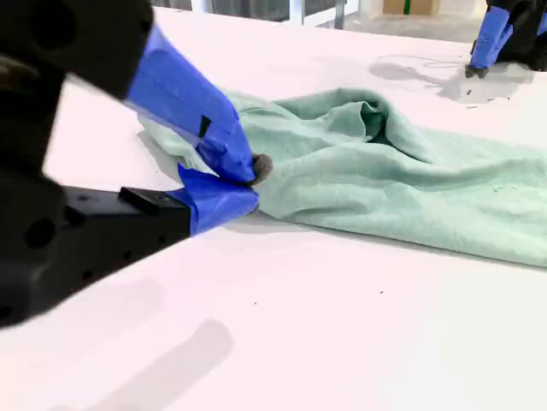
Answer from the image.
Please tell me the depth of the spot at pixel 482,255 as seen from the camera. Tell me briefly. The spot at pixel 482,255 is at a depth of 5.5 inches.
From where this photo was taken, how far away is the spot at pixel 395,169? Tell me briefly. The z-distance from the camera to the spot at pixel 395,169 is 6.3 inches.
please estimate depth for the spot at pixel 390,265
Tell me briefly. Seen from the camera, the spot at pixel 390,265 lies at a depth of 5.4 inches.
What depth would a depth sensor at the camera report for the spot at pixel 403,253? Tell me briefly. The range from the camera to the spot at pixel 403,253 is 5.6 inches.
Could you estimate how far the spot at pixel 344,200 is from the camera? Tell me briefly. From the lens, the spot at pixel 344,200 is about 6.0 inches away.
Is the spot at pixel 181,325 nearer than 2 inches to the camera or not? True or false? False.
